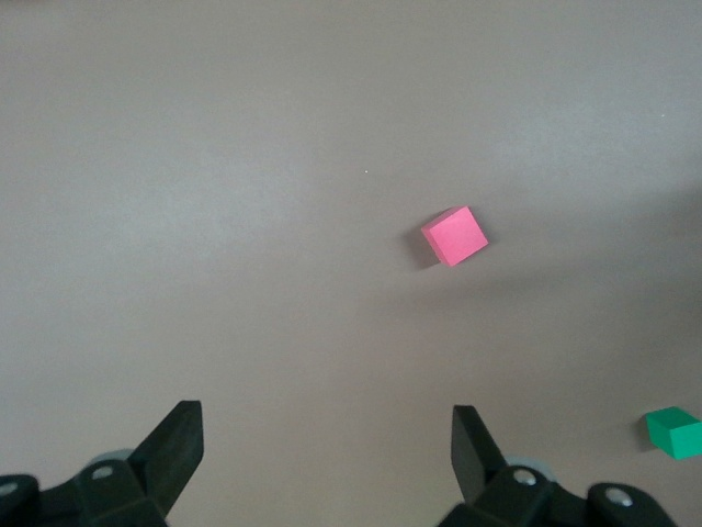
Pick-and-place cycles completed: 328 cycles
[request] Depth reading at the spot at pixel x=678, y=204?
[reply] 0.623 metres
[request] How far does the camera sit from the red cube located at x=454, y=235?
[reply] 0.564 metres
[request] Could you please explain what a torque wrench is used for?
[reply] A torque wrench is used to tighten a bolt or nut to a specific torque.
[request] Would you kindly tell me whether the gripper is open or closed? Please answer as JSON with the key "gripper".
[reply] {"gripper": "open"}
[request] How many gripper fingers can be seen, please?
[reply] Two gripper fingers.
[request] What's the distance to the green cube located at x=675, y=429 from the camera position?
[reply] 0.613 metres
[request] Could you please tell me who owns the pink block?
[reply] Sorry, the photo can't show that.
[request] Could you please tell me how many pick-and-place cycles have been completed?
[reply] 328 cycles.
